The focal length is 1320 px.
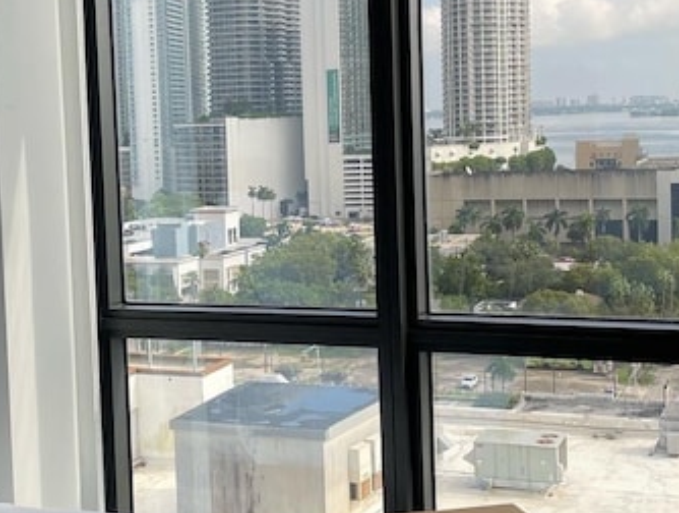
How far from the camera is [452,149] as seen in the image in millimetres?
2804

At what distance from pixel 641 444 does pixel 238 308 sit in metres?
0.91

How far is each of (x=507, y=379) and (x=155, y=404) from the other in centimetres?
83

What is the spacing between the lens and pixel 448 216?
282 centimetres

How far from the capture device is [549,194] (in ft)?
9.03

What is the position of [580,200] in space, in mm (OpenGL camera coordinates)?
(489, 115, -2732)

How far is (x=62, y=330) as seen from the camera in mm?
2929

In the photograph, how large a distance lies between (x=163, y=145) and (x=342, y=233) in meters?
0.48

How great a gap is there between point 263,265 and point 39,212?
52 centimetres

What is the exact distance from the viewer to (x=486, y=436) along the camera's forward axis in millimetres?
2844

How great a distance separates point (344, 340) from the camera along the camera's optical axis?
2883 millimetres

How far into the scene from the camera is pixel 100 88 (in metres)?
3.02

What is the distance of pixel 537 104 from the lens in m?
2.74

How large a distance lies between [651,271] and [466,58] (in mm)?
575

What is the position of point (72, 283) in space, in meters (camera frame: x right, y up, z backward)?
(-0.61, -0.06, -2.98)

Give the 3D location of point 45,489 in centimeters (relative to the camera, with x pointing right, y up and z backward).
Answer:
(-64, -51, -286)

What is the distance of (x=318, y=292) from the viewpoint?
294cm

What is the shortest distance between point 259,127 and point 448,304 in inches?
22.8
